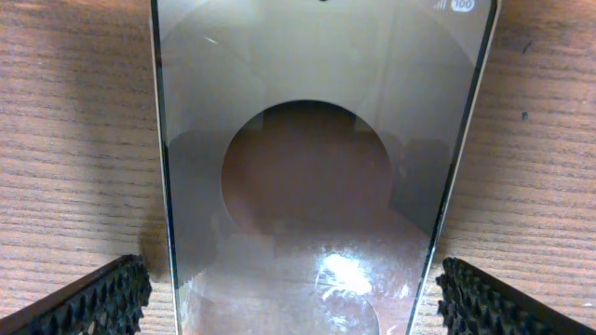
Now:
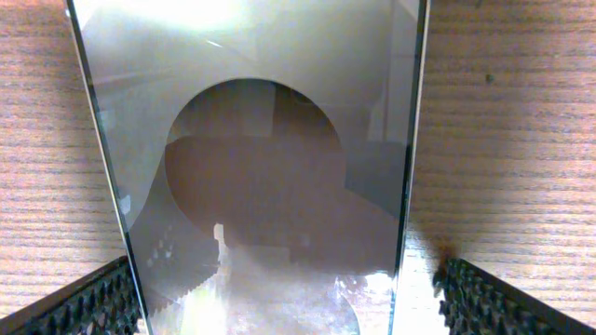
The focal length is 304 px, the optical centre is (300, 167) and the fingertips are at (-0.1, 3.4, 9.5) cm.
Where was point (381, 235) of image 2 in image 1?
[414, 248]
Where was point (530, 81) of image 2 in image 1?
[559, 121]
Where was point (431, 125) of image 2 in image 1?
[468, 153]
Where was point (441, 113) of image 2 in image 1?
[479, 143]
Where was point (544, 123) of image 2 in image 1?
[565, 159]
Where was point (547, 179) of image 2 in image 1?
[560, 207]
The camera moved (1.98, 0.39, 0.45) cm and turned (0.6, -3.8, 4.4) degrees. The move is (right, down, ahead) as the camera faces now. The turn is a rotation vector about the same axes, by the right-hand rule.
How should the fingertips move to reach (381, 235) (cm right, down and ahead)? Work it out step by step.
In image 1: (414, 248)
Lens distortion: small
Corrected for the turn = (414, 248) rotated by (-0.6, 3.8, -4.4) degrees = (444, 244)
Parallax in x = 444 - 381 = 63 px
Pixels from centre = 444 - 300 = 144 px
Depth = (focal length * move right - pixels from centre * move ahead) / parallax = (304 * 1.98 - 144 * 0.45) / 63 = (601.92 - 64.8) / 63 = 537.12 / 63 = 8.5 cm
Right of the camera = (x - centre x) * depth / focal length = (381 - 300) * 8.5 / 304 = 2.3 cm
Down from the camera = (y - centre y) * depth / focal length = (235 - 167) * 8.5 / 304 = 1.9 cm
From the fingertips = (right, down, depth) - fingertips = (2.3, 1.9, 8.5) - (-0.1, 3.4, 9.5) = (2.4, -1.5, -1.0) cm
Between the fingers? maybe
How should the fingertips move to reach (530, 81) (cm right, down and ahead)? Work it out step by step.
In image 1: (559, 121)
Lens distortion: small
Corrected for the turn = (559, 121) rotated by (-0.6, 3.8, -4.4) degrees = (591, 100)
Parallax in x = 591 - 530 = 61 px
Pixels from centre = 591 - 300 = 291 px
Depth = (focal length * move right - pixels from centre * move ahead) / parallax = (304 * 1.98 - 291 * 0.45) / 61 = (601.92 - 130.95) / 61 = 470.97 / 61 = 7.7 cm
Right of the camera = (x - centre x) * depth / focal length = (530 - 300) * 7.7 / 304 = 5.8 cm
Down from the camera = (y - centre y) * depth / focal length = (81 - 167) * 7.7 / 304 = -2.2 cm
From the fingertips = (right, down, depth) - fingertips = (5.8, -2.2, 7.7) - (-0.1, 3.4, 9.5) = (5.9, -5.6, -1.8) cm
Between the fingers? no
